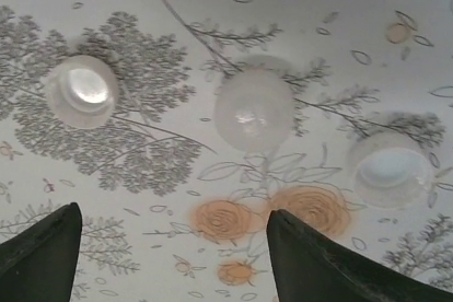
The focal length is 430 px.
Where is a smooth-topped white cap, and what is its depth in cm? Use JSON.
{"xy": [82, 84], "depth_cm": 18.4}
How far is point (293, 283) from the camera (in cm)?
11.4
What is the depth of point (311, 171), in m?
0.19
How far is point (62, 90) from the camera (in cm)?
18.7
